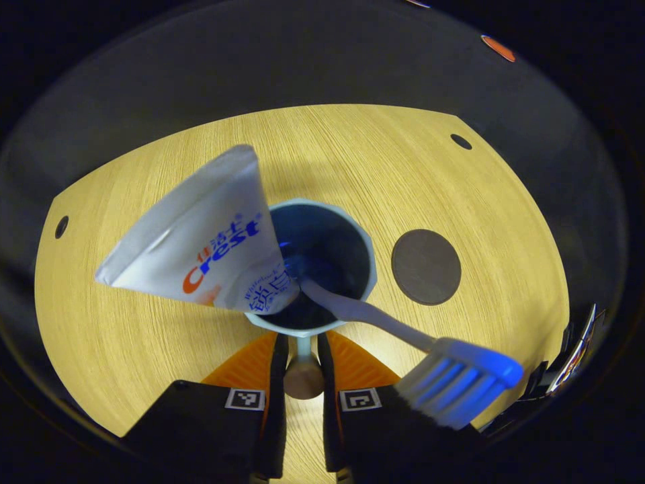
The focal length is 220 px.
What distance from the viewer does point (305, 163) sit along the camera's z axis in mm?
255

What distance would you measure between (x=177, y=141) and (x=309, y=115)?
0.730ft

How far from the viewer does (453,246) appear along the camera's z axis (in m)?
0.23

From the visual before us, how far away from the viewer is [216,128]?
27.1 centimetres

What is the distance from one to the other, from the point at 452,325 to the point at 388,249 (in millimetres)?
125

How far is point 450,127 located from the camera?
35.7 cm

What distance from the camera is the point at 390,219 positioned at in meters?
0.23

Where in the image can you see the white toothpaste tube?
[203,243]

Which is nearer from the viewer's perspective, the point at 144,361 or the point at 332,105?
the point at 144,361

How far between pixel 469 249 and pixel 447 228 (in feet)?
0.15

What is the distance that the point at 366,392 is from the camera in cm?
6.4

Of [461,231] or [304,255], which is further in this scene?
[461,231]

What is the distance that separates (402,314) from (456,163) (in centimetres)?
31.7

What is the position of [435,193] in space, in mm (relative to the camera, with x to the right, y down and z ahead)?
(156, -76, 261)

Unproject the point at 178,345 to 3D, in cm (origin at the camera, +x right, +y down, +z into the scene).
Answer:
(-14.1, 11.7, 15.4)

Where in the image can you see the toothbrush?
(465, 378)

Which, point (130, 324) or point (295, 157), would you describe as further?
point (295, 157)

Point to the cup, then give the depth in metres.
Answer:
[322, 269], 0.170 metres

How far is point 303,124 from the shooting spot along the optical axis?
0.29 metres

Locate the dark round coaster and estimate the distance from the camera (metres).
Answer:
[426, 267], 0.216 metres

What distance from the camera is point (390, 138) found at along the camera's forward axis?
0.975 feet
